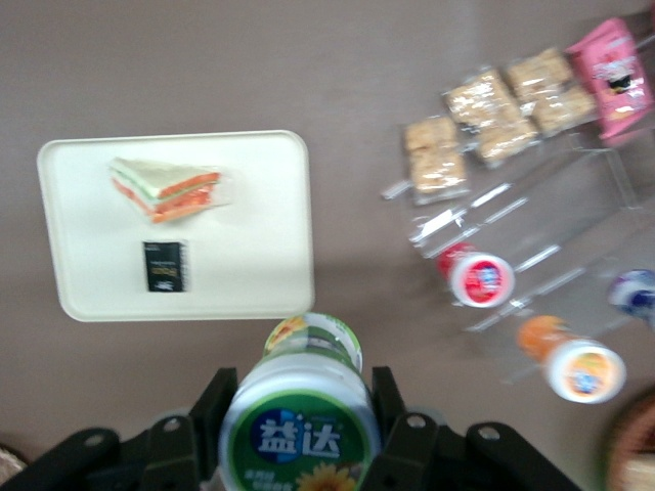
Q: Tell me the distance between the camera and the spot at pixel (97, 203). Answer in mm. No need to be exact.
A: 569 mm
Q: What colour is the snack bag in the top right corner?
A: The snack bag in the top right is pink.
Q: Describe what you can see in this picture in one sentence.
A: A black gripper holds a bottle with a green label above a brownish-grey surface, where a tray carries a wrapped sandwich and a small dark packet, and clear containers on the right have packaged snacks and small bottles in and around them.
Q: Estimate how far from the lens the spot at pixel (104, 181) is. Answer in mm. No need to be exact.
A: 563 mm
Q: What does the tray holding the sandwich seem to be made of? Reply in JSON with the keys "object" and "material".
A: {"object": "tray", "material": "plastic"}
